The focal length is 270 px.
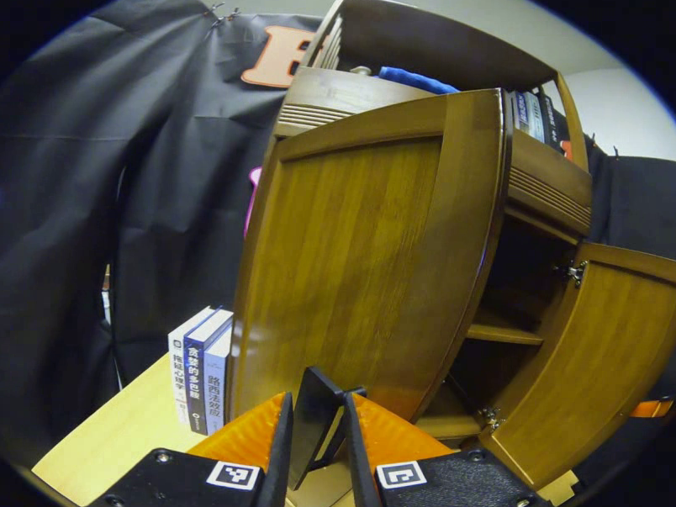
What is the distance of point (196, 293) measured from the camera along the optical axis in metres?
0.648

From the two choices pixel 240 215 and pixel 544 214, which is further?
pixel 240 215

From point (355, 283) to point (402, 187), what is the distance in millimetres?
76

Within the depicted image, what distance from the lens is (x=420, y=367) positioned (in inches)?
4.70

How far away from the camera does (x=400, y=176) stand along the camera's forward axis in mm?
155

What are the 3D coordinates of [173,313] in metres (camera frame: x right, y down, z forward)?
(-0.451, 0.180, 0.623)

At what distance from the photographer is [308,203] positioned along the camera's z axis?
240mm

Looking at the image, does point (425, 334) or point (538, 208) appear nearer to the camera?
point (425, 334)

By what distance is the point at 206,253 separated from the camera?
25.46 inches

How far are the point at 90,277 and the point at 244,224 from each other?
43.2 cm

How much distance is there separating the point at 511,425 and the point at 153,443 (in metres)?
0.708

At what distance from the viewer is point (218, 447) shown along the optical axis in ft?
0.209

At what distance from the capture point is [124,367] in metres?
0.551

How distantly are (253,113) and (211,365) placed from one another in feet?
2.274

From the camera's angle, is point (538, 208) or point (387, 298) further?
point (538, 208)

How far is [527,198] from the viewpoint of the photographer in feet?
1.054

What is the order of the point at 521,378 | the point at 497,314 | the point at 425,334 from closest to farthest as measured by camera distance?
the point at 425,334
the point at 521,378
the point at 497,314

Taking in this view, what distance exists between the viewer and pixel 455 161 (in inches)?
4.65

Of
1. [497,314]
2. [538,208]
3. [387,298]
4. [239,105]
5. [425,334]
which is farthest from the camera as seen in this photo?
[239,105]

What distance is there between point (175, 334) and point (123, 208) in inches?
15.27

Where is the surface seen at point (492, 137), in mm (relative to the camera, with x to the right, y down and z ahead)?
(71, -62, 98)

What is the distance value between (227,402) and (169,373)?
12.36 inches

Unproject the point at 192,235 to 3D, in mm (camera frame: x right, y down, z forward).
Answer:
(-365, -59, 606)
